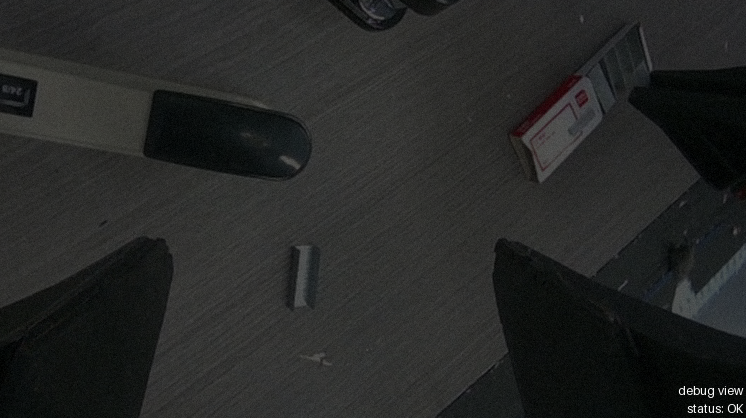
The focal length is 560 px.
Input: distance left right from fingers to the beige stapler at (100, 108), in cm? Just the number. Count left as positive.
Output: 8.1
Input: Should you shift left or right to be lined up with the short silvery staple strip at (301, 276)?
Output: left
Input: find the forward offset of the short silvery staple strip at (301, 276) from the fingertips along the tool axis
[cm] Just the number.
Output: 7.0
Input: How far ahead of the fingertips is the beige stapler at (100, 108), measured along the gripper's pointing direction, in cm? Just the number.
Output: 6.4
